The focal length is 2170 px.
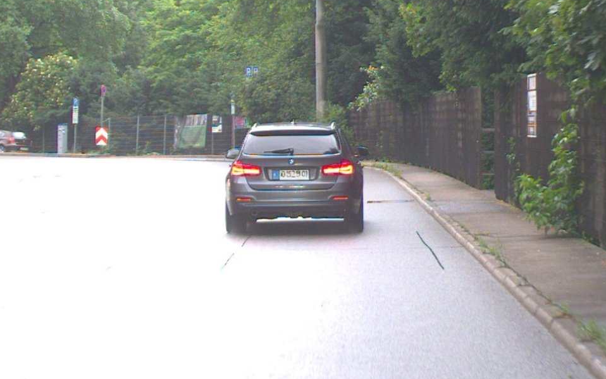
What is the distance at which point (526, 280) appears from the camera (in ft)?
61.2

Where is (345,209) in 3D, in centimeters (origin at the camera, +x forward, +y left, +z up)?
(2722, -53, -26)

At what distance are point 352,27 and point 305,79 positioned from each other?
299 cm

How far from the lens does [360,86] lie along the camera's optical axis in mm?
75838

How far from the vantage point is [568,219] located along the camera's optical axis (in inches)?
958

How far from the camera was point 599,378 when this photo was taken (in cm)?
1240

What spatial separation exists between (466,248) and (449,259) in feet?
4.83

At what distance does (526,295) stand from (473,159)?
29302 millimetres

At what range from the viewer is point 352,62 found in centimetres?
7824

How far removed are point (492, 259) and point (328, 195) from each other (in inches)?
190

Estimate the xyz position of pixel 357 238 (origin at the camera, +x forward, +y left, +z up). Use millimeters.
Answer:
(26212, -659, -588)

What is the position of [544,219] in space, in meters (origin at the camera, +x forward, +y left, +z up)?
(27.84, -3.10, -0.39)

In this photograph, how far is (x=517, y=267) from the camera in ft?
67.1

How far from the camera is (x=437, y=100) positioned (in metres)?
60.1

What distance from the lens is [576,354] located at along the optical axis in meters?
13.7

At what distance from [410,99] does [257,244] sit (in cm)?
4096

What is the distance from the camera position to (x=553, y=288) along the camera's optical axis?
57.1 feet
